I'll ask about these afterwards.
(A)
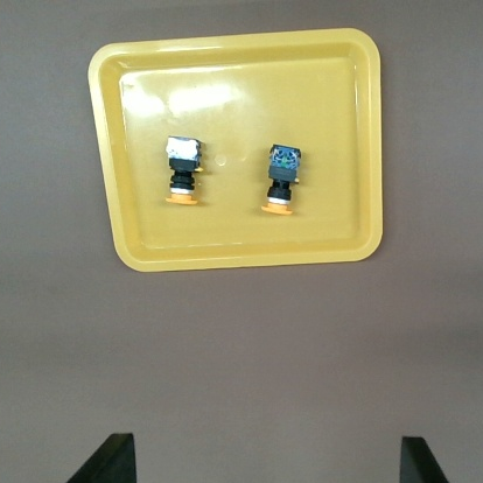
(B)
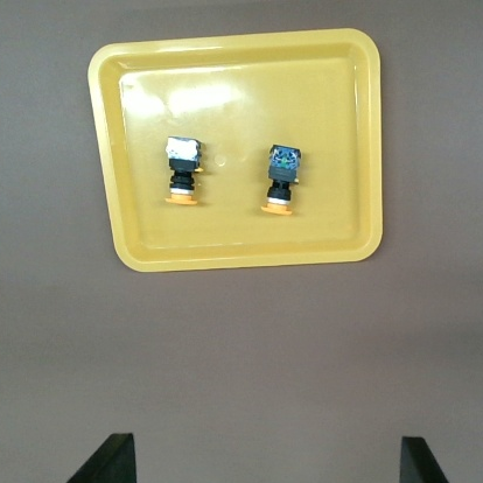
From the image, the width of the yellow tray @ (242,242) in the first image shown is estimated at 13 inches.
